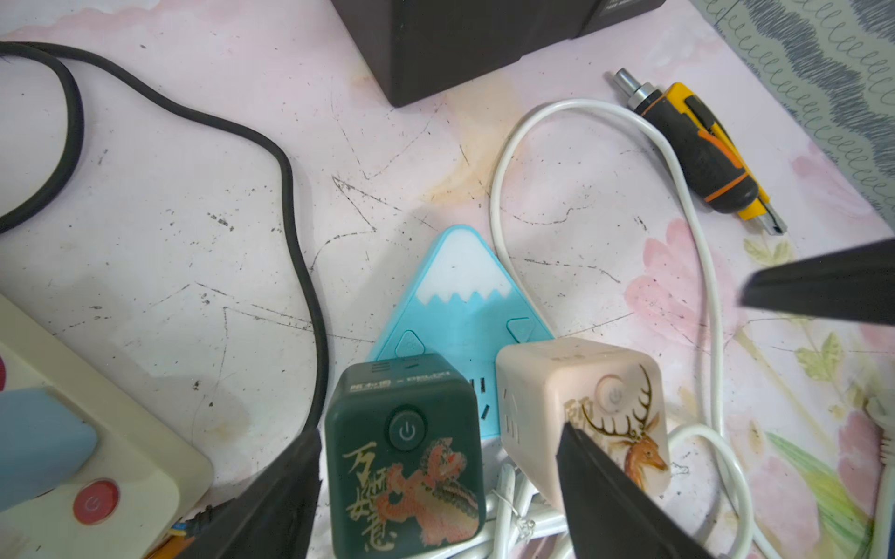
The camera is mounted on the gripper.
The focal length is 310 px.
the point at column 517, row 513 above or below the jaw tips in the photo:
below
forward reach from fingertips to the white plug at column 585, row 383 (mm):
32
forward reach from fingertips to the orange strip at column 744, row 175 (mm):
196
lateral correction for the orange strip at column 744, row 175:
right
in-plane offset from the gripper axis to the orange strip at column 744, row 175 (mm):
right by 245, up by 39
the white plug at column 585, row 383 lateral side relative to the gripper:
right
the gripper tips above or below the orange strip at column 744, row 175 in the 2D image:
below
